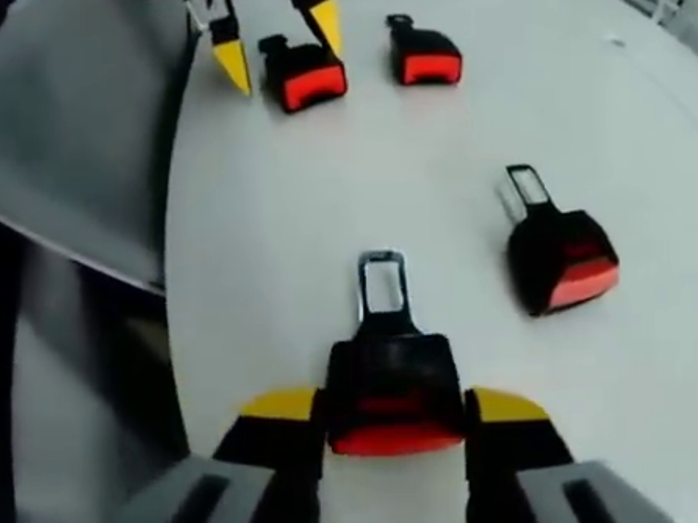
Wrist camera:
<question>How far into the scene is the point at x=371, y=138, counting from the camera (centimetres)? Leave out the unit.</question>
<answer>20.5</answer>
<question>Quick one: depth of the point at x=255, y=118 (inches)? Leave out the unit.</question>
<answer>8.8</answer>
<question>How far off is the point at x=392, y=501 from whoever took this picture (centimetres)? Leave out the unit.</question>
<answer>11.2</answer>
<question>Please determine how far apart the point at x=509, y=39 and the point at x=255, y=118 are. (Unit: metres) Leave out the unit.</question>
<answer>0.289</answer>
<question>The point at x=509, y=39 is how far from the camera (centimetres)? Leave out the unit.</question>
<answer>27.8</answer>
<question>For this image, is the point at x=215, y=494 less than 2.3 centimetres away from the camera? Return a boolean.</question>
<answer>false</answer>
